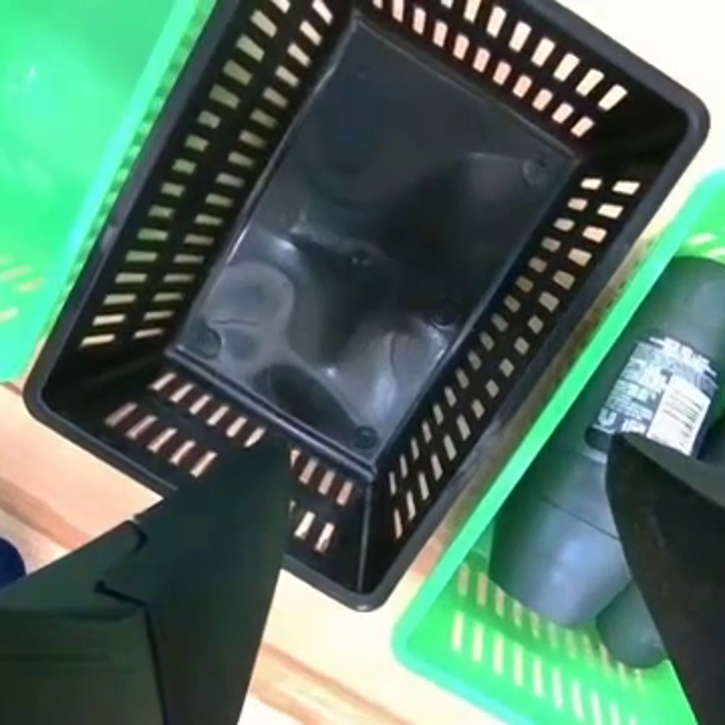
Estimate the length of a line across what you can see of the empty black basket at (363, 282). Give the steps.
True size: about 11.3 cm
Edges: (157, 127), (554, 366)
Apparent size = sqrt((554 - 157)^2 + (366 - 127)^2) = 463 px
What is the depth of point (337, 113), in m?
0.203
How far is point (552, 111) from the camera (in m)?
0.189
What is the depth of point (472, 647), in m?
0.192
